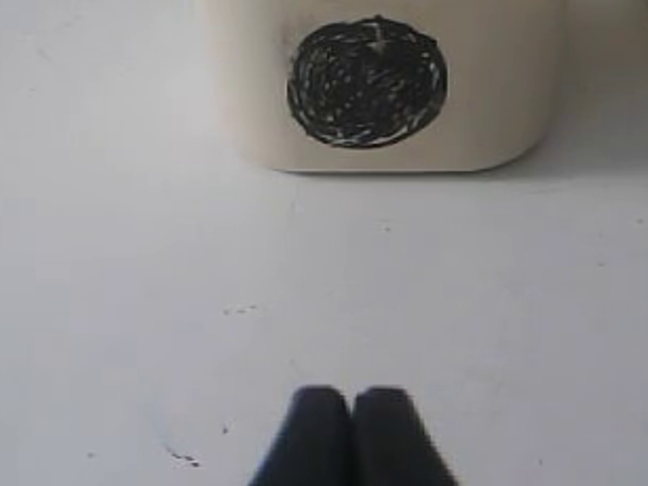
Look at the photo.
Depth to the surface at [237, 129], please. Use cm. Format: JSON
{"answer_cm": 47}

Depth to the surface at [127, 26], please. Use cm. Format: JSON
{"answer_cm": 61}

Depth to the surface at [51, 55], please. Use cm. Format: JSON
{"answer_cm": 58}

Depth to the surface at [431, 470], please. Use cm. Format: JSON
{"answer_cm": 10}

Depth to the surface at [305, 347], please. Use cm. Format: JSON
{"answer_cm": 38}

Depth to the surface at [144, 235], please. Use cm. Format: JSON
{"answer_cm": 44}

